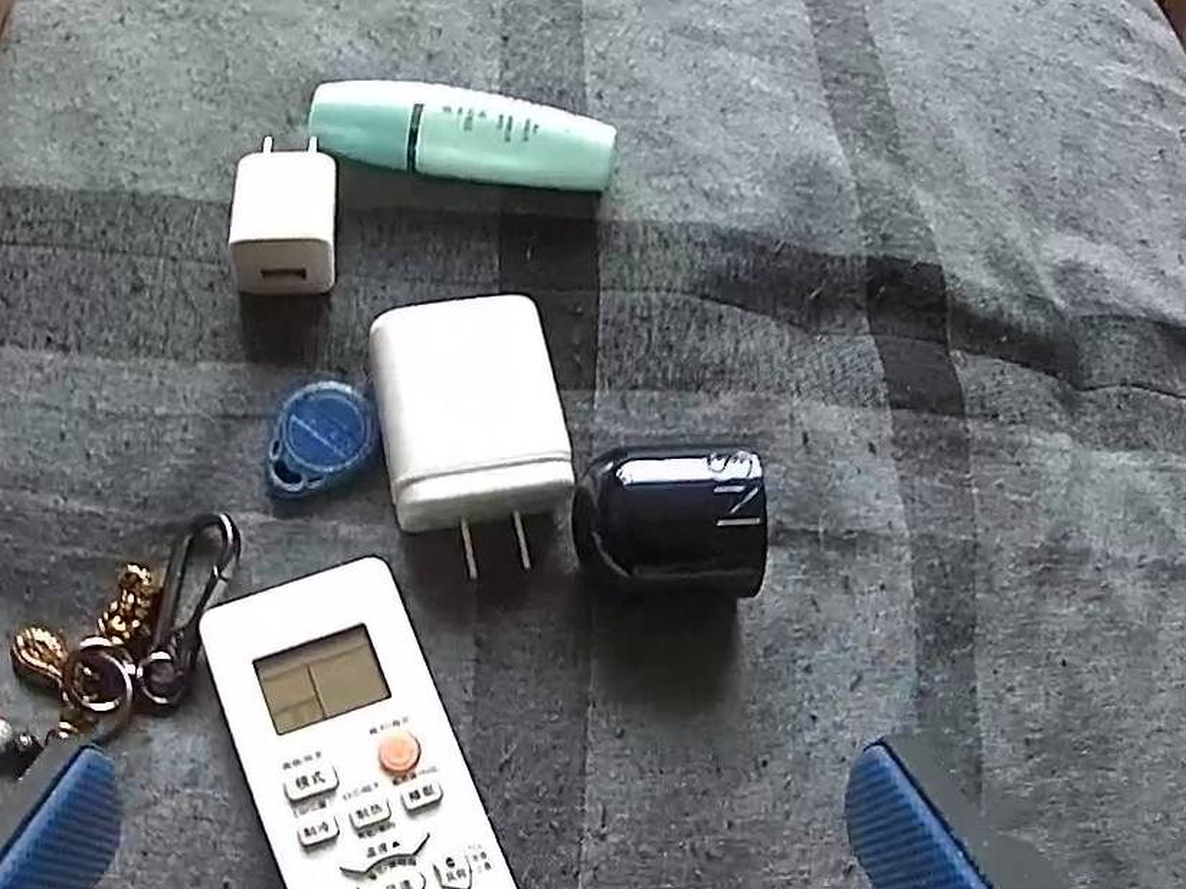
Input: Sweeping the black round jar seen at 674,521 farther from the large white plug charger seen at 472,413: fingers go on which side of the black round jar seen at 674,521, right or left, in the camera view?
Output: left
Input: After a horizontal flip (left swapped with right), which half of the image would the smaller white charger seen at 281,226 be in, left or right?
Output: right
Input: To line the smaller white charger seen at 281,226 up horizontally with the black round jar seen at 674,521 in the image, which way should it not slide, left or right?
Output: left
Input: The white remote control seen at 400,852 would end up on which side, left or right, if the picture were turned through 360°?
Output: left
